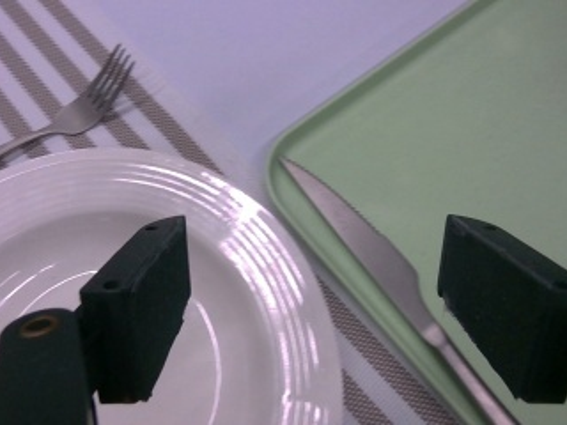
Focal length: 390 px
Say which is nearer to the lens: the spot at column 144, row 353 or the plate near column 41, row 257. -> the spot at column 144, row 353
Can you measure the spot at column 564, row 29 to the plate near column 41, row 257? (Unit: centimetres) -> about 35.9 cm
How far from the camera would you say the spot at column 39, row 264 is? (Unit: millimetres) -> about 188 mm
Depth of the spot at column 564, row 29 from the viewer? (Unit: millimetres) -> about 267 mm
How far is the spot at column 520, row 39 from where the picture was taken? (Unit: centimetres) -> about 26.3 cm
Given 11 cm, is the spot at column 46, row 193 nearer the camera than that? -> no
